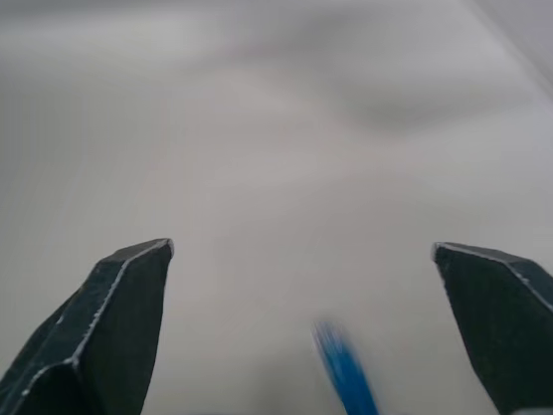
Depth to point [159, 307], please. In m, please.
0.090 m
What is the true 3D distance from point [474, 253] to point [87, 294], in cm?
7.6 cm
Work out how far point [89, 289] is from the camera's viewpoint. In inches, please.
2.6 in
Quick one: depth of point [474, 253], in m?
0.083 m
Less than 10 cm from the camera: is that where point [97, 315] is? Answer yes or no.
yes
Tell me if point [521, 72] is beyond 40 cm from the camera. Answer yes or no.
no
